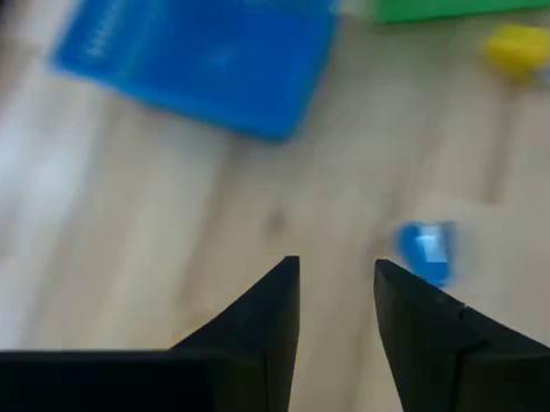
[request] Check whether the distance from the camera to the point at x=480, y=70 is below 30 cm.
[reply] Yes.
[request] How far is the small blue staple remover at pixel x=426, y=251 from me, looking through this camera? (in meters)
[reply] 0.206 m.
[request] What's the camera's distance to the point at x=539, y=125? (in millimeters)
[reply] 213 mm.
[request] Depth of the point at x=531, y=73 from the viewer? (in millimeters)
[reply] 220 mm.
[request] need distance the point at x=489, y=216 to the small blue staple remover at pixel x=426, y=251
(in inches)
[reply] 1.7 in.
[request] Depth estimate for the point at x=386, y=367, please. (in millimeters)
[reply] 203 mm.
